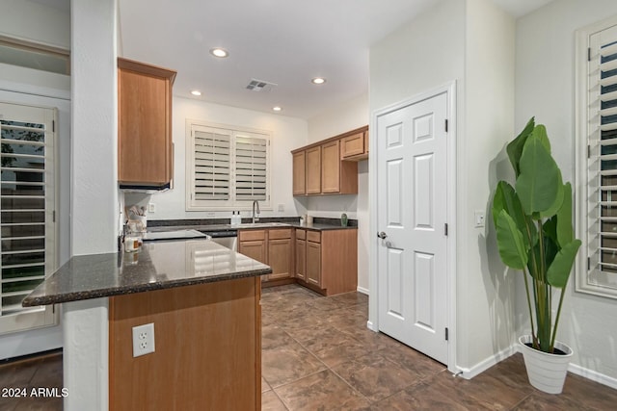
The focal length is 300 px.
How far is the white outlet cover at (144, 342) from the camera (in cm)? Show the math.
Opposite edges: (143, 324), (143, 355)
True span ≈ 13.7 cm
Span in the image = 355 - 324 = 31 px
Distance = focal length × true span / span in the image = 300 × 13.7 / 31 = 132.6 cm
